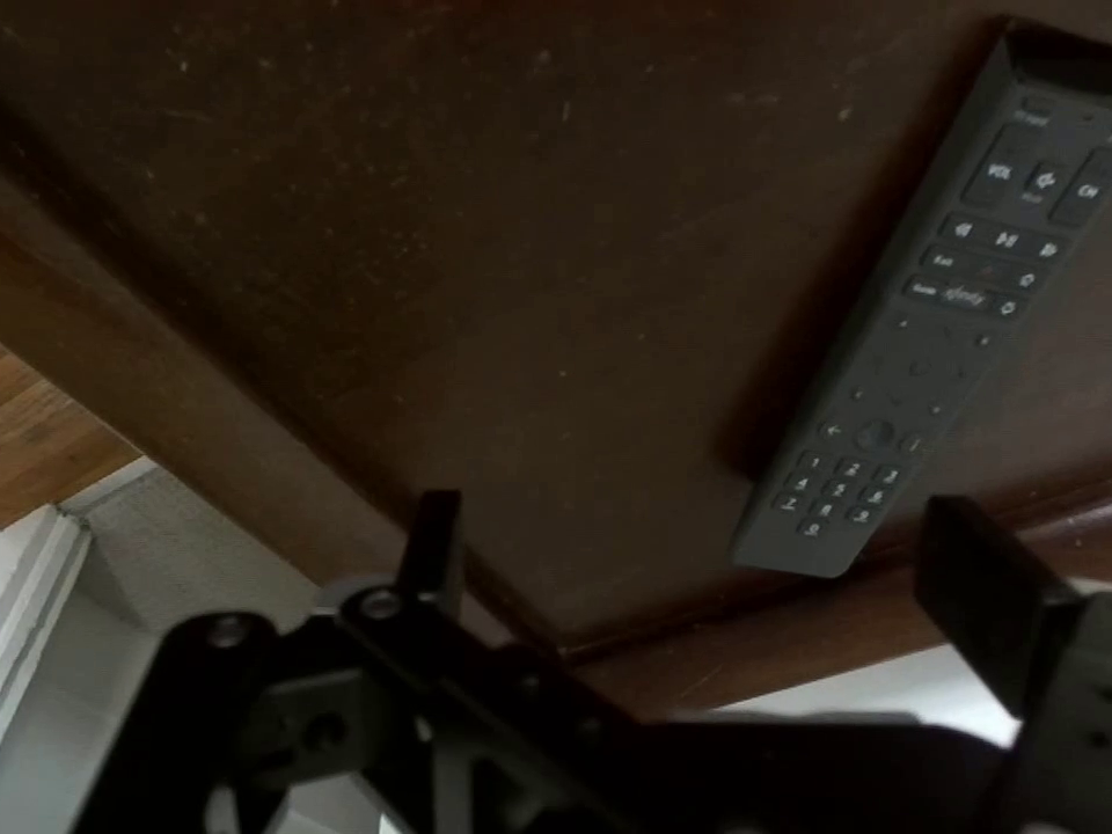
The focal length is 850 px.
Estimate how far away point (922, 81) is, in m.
0.211
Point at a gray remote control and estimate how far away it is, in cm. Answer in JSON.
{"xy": [897, 349], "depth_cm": 24.2}
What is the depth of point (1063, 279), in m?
0.251
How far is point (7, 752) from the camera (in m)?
1.289
